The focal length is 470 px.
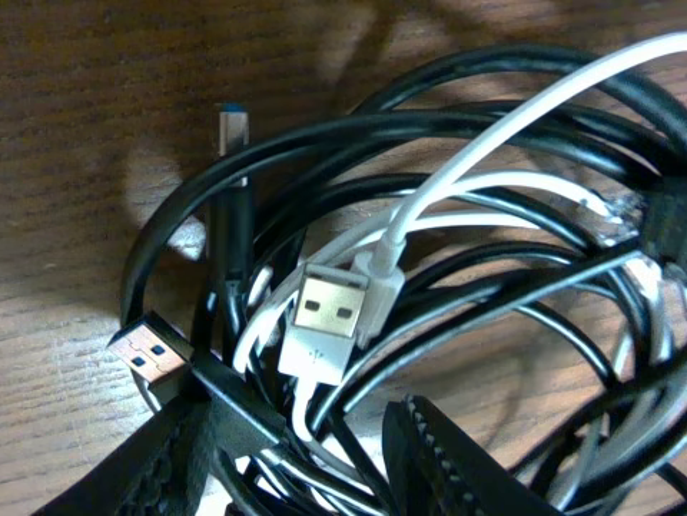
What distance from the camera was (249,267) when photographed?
0.092m

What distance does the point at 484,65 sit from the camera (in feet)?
0.308

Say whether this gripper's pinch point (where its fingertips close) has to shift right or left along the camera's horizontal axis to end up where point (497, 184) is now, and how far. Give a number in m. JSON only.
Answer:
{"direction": "right", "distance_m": 0.041}

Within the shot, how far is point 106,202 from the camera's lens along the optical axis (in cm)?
9.1

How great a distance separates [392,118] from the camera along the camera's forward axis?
85 millimetres

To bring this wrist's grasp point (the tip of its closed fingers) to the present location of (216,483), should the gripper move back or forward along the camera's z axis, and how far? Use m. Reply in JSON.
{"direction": "forward", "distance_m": 0.036}

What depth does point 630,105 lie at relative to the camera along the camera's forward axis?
0.088 m

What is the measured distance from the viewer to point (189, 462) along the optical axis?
0.272ft

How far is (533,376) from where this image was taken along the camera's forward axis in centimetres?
16.1

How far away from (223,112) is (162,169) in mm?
18

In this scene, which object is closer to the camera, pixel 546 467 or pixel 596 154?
pixel 596 154

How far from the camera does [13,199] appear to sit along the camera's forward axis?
85mm

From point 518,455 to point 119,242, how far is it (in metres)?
0.159

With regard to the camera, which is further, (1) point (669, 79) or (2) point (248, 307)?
(1) point (669, 79)

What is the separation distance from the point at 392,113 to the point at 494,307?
4.8 cm

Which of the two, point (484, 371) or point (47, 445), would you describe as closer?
point (47, 445)

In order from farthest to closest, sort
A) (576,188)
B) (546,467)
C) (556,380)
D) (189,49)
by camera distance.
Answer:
(556,380)
(546,467)
(576,188)
(189,49)

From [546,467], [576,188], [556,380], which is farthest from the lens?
[556,380]

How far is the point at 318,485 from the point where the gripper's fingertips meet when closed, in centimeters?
2.6

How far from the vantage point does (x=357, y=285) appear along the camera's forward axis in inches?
3.37

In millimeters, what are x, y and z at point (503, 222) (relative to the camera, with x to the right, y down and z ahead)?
(37, -8, 113)

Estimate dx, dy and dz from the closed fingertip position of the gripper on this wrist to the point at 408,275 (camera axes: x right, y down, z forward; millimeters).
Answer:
(26, -29, 26)

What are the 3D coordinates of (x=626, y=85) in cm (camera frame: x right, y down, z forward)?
(4.9, -3.0, 8.6)

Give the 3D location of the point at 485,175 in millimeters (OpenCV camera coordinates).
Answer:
(29, -17, 97)

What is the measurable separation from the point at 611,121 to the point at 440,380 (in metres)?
0.087

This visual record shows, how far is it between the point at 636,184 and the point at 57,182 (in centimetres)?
11.3

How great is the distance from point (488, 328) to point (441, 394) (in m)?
0.026
